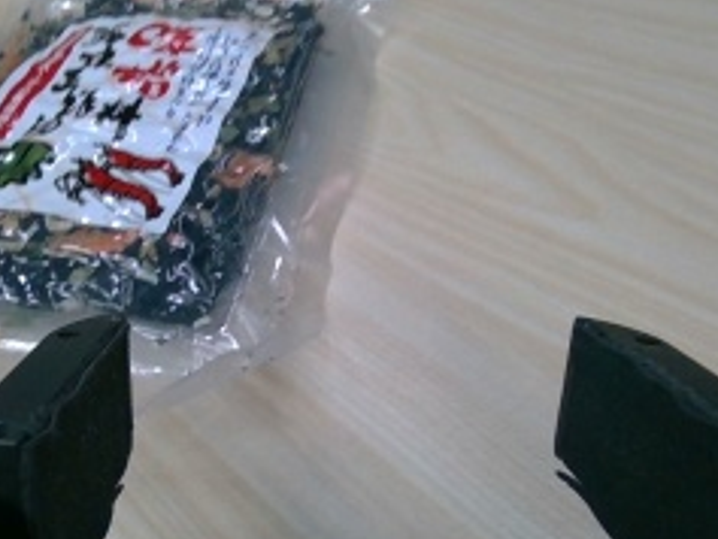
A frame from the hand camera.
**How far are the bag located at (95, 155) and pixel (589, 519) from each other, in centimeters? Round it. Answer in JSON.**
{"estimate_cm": 19}

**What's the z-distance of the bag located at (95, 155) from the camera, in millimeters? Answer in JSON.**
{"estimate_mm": 221}

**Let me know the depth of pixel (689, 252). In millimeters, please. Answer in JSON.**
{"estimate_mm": 200}

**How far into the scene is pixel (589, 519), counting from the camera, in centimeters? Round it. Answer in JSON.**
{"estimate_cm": 15}

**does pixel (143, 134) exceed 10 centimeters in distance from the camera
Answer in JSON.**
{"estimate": true}

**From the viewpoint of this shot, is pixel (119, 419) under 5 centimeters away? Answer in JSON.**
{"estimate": false}

